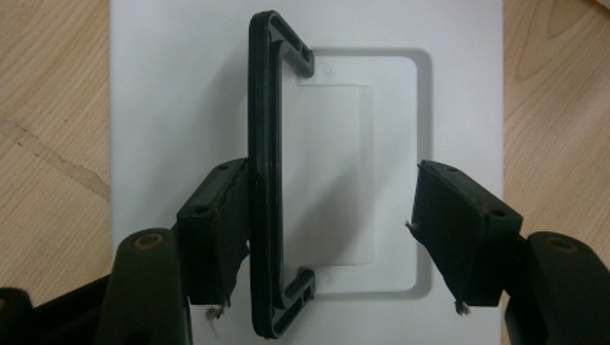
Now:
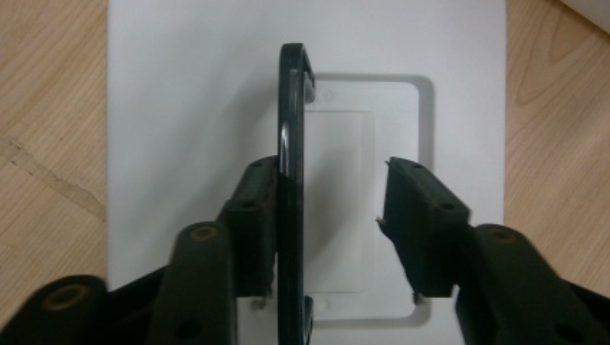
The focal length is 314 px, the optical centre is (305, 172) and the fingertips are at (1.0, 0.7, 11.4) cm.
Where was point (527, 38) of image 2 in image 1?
[524, 14]
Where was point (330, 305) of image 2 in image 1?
[332, 278]
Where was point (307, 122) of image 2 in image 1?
[305, 99]
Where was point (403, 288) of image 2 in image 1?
[407, 261]
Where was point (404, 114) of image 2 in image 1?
[403, 89]
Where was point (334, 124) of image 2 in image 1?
[333, 98]
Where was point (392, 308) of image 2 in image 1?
[394, 281]
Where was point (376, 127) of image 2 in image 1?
[374, 102]
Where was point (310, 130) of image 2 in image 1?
[309, 105]
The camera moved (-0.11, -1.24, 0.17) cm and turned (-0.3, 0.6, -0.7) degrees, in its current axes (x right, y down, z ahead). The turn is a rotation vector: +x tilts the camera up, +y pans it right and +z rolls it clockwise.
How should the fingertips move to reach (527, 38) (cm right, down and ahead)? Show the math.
In image 1: (524, 14)
Lens distortion: small
With the camera's turn undone = (524, 14) rotated by (0.3, -0.6, 0.7) degrees = (522, 16)
Disparity in y = 16 − 38 = -22 px
Pixels from centre = 16 − 172 = -156 px
Depth = (focal length × move down − pixels from centre × move ahead) ÷ disparity = (314 × (-1.24) − (-156) × 0.17) ÷ (-22) = (-389.36 − (-26.52)) ÷ (-22) = -362.84 ÷ (-22) = 16.5 cm
Right of the camera ≈ 11.8 cm
Down from the camera ≈ -7.2 cm
Offset = (right, down, depth) − fingertips = (11.8, -7.2, 16.5) − (1.0, 0.7, 11.4) = (10.8, -7.9, 5.1) cm
Between the fingers? no
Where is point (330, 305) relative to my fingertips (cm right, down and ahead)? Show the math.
In image 1: (332, 278)
Lens distortion: small
With the camera's turn undone = (332, 278) rotated by (0.3, -0.6, 0.7) degrees = (327, 276)
Disparity in y = 276 − 305 = -29 px
Pixels from centre = 276 − 172 = 104 px
Depth = (focal length × move down − pixels from centre × move ahead) ÷ disparity = (314 × (-1.24) − 104 × 0.17) ÷ (-29) = (-389.36 − 17.68) ÷ (-29) = -407.04 ÷ (-29) = 14.0 cm
Right of the camera = (x − centre x) × depth ÷ focal length = (330 − 305) × 14.0 ÷ 314 = 1.1 cm
Down from the camera = (y − centre y) × depth ÷ focal length = (305 − 172) × 14.0 ÷ 314 = 5.9 cm
Offset = (right, down, depth) − fingertips = (1.1, 5.9, 14.0) − (1.0, 0.7, 11.4) = (0.1, 5.2, 2.6) cm
Between the fingers? no
